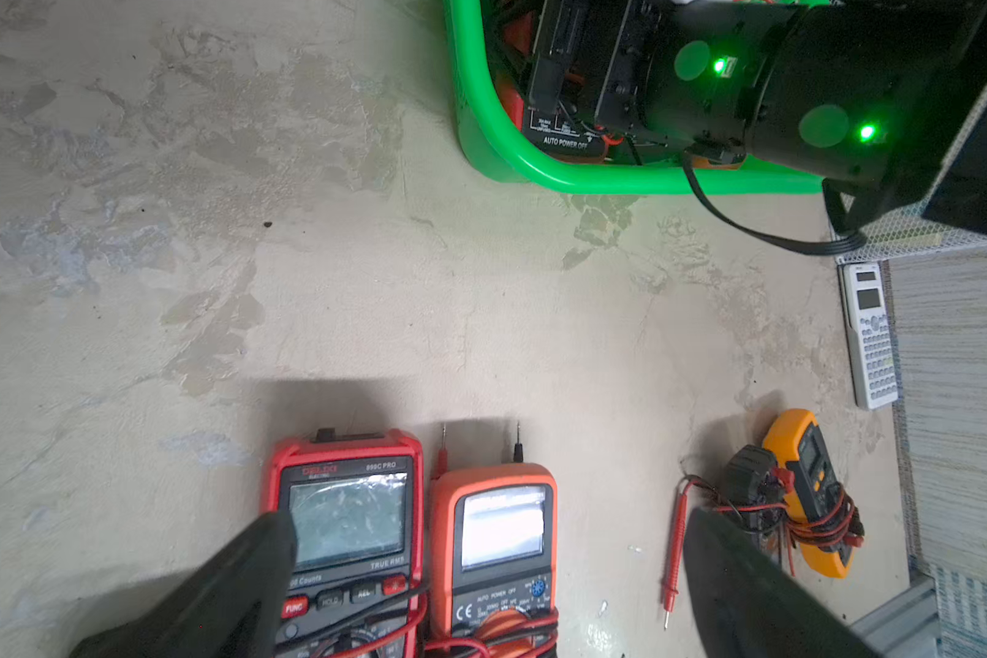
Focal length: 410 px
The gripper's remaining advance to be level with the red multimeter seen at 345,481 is 8.4 centimeters.
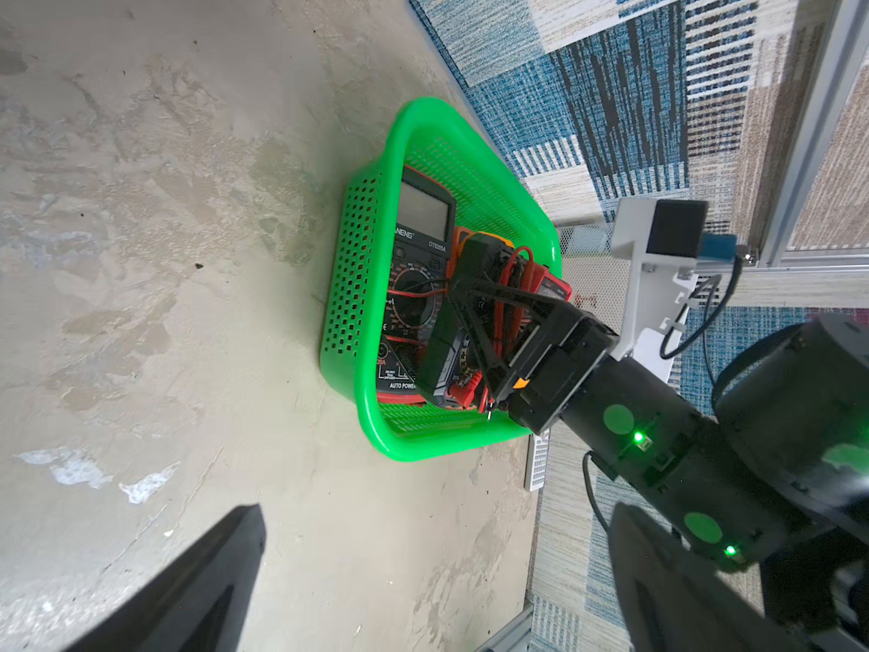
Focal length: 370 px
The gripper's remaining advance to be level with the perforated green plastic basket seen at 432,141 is 27.6 centimeters.
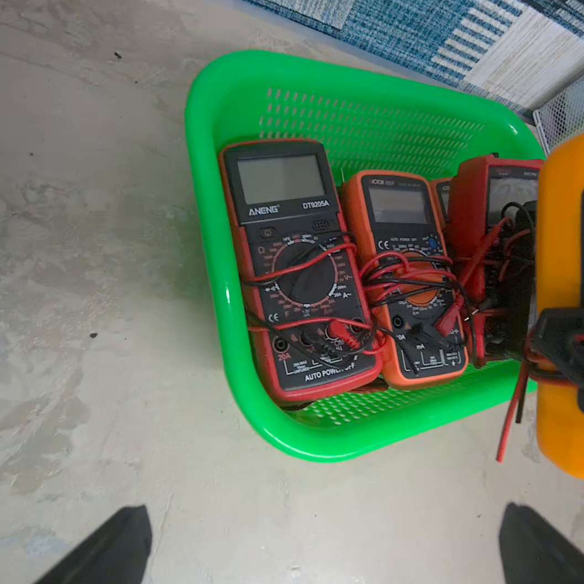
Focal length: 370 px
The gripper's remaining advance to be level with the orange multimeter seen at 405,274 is 20.5 centimeters.
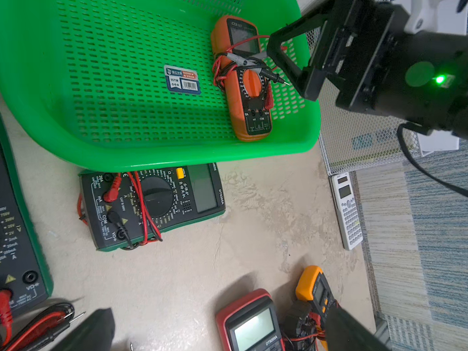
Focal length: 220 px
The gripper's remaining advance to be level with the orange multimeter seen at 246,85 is 30.8 centimeters.
